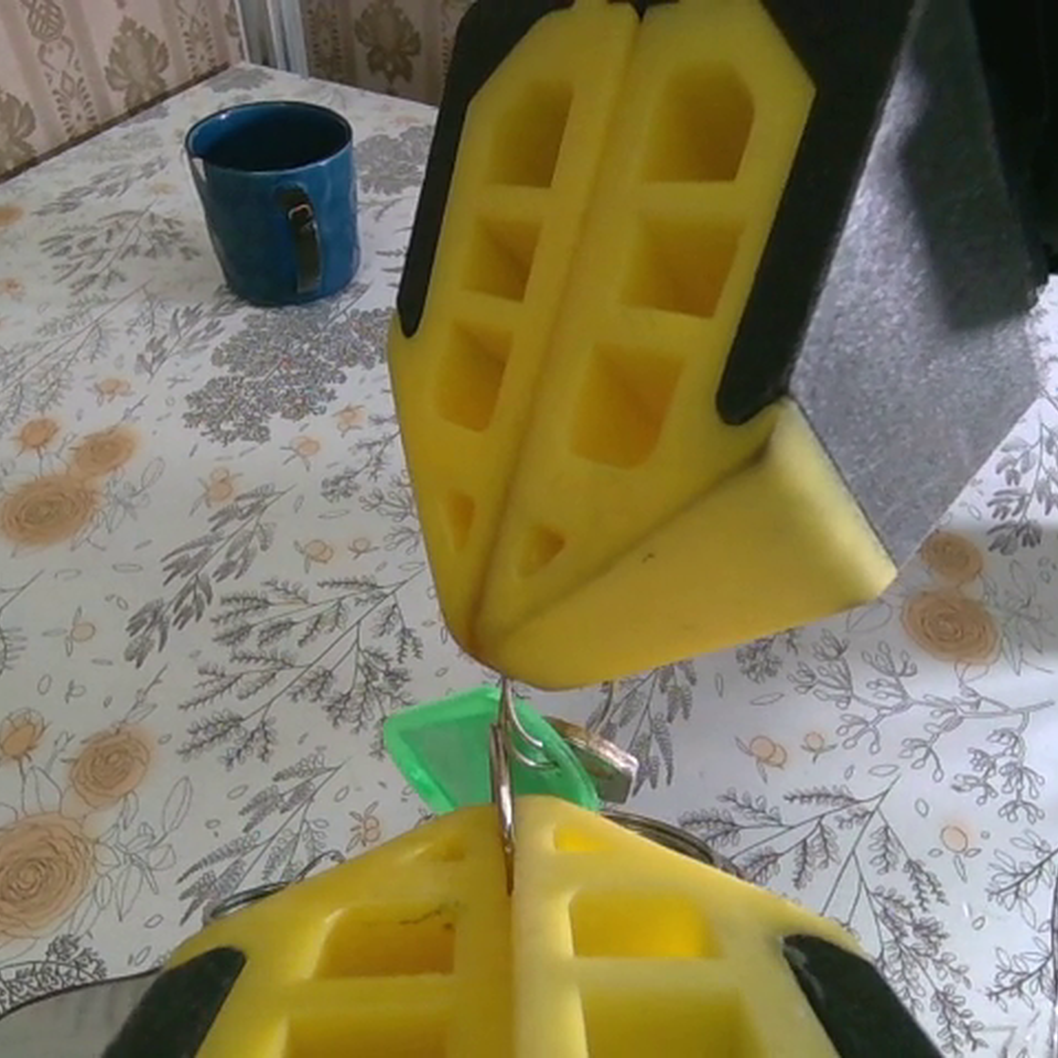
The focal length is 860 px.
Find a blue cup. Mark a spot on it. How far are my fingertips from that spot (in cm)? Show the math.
Where the fingertips would meet: at (513, 844), depth ≈ 9.4 cm
Blue cup: at (274, 199), depth ≈ 44.1 cm
Forward = object depth - fingertip depth = 44.1 - 9.4 = 34.7 cm
Right of the fingertips ≈ -11.7 cm
Down from the fingertips ≈ -20.5 cm
Distance = √(forward² + right² + down²) = √(34.7² + (-11.7)² + (-20.5)²) = 42.0 cm
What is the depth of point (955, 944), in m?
0.273
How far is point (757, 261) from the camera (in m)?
0.066
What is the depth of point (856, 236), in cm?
6.2
